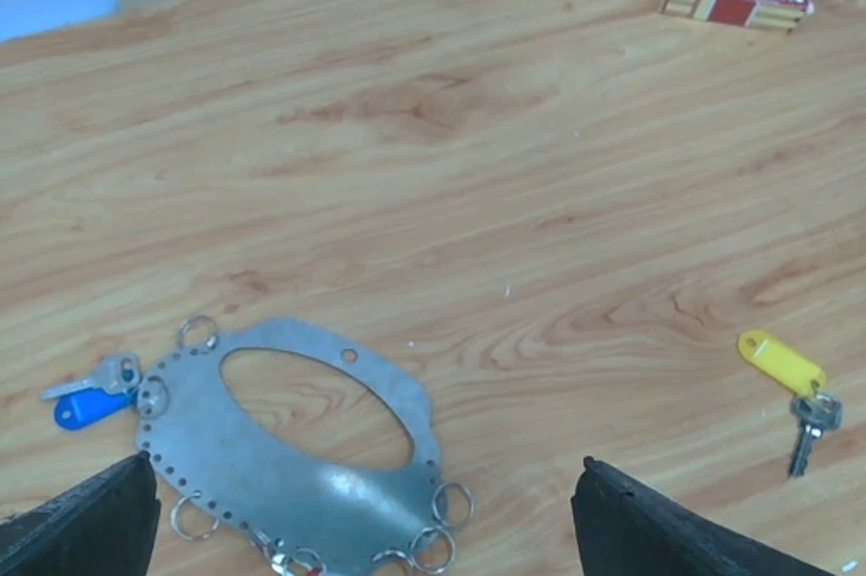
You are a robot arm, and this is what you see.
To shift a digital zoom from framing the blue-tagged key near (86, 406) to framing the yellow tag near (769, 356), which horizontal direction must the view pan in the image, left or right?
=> Right
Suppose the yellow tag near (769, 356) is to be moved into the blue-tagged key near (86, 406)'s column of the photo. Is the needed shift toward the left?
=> Yes
